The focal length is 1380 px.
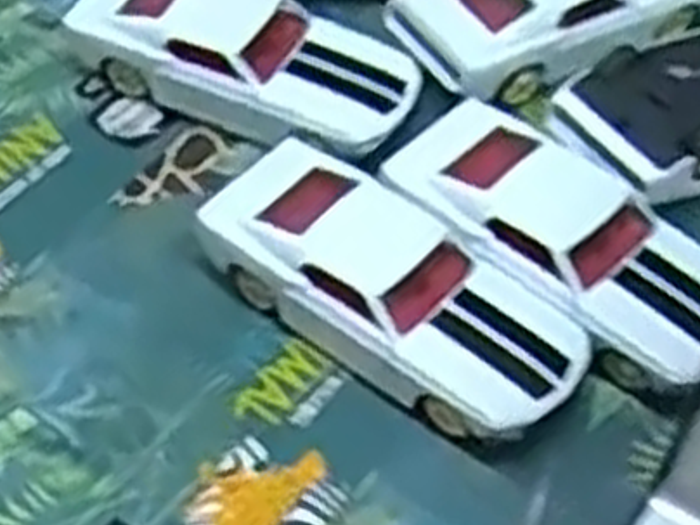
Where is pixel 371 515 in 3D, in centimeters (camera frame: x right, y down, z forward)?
(0.7, 7.6, 41.6)

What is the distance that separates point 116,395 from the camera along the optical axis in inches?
17.26

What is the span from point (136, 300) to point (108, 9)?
0.12 metres

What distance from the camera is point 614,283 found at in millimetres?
450

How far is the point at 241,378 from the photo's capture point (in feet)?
1.46

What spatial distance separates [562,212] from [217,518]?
5.83 inches

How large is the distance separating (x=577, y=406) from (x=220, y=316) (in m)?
0.12

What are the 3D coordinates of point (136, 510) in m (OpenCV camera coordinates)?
(-0.065, 0.075, 0.411)

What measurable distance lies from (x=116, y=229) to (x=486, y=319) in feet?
0.45

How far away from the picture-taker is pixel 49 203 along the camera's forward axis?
49.3 centimetres

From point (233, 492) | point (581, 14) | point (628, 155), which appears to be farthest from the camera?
point (581, 14)

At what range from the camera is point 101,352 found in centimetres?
45.1

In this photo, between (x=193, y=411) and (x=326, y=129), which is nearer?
(x=193, y=411)

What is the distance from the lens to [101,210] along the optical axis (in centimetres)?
49.2

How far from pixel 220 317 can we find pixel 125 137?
0.10 meters

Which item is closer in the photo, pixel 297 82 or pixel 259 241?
pixel 259 241

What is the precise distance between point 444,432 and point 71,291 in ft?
0.44

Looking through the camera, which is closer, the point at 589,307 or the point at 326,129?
the point at 589,307

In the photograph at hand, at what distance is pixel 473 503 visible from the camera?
1.385ft

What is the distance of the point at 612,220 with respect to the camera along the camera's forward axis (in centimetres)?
45.9

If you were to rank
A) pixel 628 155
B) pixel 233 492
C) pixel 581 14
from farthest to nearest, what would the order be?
pixel 581 14 > pixel 628 155 > pixel 233 492

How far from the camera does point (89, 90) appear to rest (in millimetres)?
529

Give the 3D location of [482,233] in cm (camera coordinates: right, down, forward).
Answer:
(4.3, -0.9, 45.8)
